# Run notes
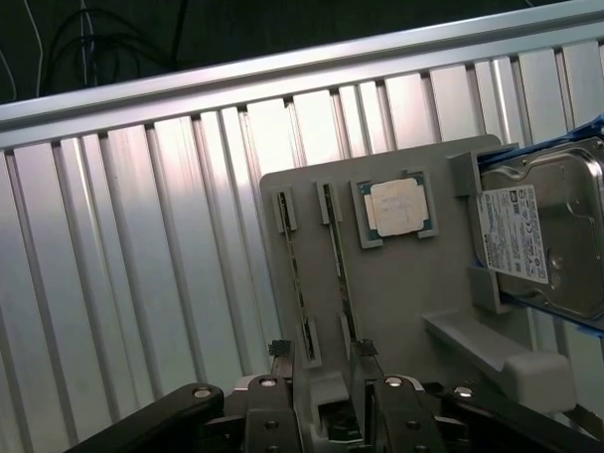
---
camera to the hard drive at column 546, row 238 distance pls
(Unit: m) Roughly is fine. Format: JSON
{"result_m": 0.23}
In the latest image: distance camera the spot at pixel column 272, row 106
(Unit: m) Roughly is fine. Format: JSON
{"result_m": 0.33}
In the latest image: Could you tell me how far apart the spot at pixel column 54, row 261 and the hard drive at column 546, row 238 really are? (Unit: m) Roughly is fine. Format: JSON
{"result_m": 0.37}
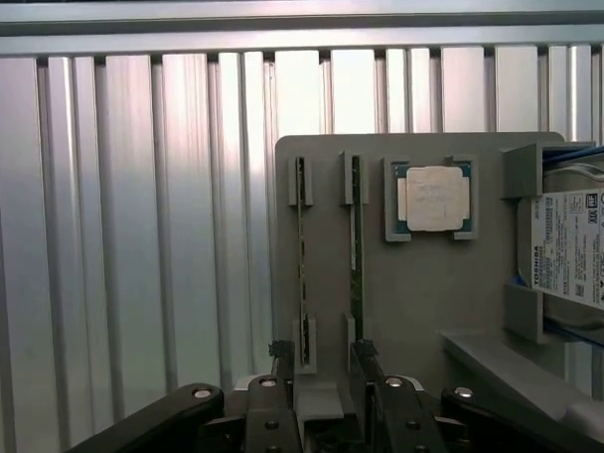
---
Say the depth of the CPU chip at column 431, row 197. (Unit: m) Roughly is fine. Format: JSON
{"result_m": 0.26}
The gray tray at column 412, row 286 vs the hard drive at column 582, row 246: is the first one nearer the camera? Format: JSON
{"result": false}
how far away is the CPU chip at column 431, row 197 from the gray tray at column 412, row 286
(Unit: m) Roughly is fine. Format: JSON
{"result_m": 0.06}
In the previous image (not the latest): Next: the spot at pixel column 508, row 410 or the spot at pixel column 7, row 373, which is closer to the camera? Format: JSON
{"result": "spot at pixel column 508, row 410"}
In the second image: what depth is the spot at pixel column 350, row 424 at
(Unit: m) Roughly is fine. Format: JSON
{"result_m": 0.24}
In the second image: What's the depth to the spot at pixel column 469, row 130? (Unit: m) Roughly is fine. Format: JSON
{"result_m": 0.28}
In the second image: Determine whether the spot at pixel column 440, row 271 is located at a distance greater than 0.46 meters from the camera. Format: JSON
{"result": false}
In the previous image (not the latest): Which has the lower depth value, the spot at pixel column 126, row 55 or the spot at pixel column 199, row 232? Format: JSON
{"result": "spot at pixel column 199, row 232"}
